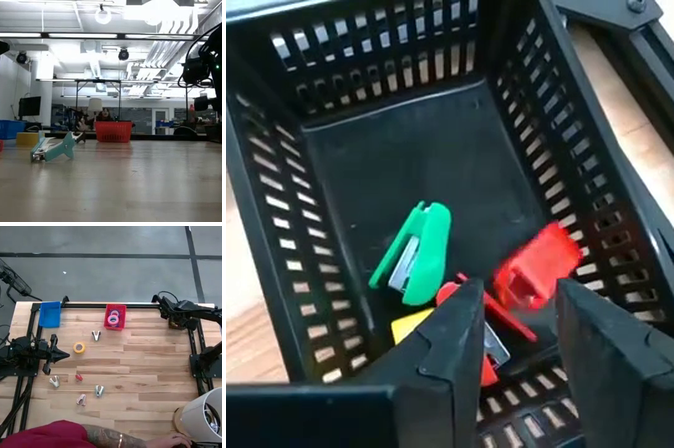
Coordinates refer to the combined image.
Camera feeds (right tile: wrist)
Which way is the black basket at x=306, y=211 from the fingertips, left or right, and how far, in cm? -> 7.4 cm left
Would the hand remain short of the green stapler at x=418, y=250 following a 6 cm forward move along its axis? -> No
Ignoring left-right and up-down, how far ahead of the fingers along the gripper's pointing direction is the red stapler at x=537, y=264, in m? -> 0.038 m
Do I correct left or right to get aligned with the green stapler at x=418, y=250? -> Left
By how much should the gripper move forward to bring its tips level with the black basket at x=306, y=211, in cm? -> 4.0 cm
